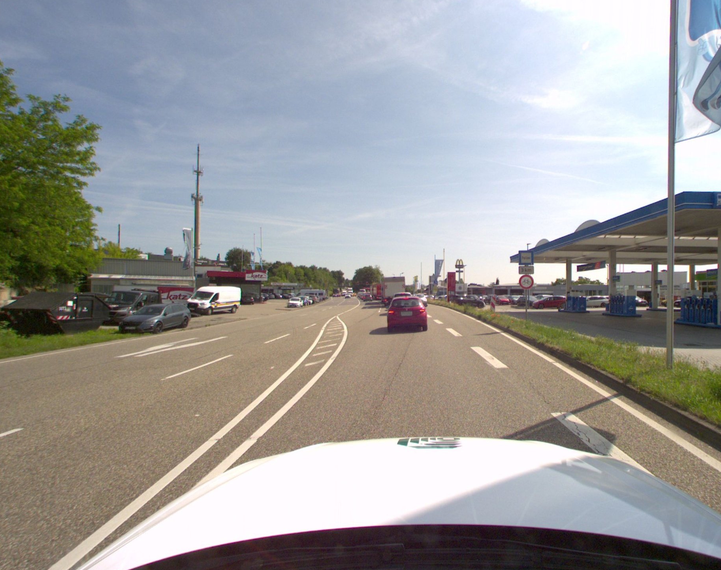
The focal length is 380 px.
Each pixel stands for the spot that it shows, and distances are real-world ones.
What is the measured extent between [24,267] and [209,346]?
22.9 metres

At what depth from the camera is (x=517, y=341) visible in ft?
35.7

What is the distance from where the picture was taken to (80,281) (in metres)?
41.5

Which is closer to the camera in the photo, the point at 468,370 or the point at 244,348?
the point at 468,370

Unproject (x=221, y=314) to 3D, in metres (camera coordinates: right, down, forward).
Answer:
(-12.32, 2.73, 37.87)

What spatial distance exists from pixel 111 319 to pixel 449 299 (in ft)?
115

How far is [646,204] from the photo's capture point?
15593 millimetres

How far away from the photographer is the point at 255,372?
28.3 ft

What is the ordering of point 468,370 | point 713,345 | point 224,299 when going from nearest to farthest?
point 468,370 < point 713,345 < point 224,299

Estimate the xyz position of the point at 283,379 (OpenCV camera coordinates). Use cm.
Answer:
(-139, 179, 765)

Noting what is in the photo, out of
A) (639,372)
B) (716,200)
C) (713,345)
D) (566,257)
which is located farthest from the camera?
(566,257)

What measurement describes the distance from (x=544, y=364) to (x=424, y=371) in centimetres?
249

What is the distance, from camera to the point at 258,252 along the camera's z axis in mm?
64154

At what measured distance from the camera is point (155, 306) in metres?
23.7

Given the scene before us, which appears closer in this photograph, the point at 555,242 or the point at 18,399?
the point at 18,399

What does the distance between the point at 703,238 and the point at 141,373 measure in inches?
1250

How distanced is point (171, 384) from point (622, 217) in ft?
66.0

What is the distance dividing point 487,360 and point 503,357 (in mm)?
721

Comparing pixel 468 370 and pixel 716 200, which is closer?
pixel 468 370

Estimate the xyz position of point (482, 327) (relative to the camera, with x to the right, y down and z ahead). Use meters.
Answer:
(5.29, 1.80, 15.67)

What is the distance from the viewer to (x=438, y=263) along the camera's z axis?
61.6 meters

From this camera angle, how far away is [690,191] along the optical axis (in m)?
13.1

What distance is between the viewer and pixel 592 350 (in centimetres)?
693
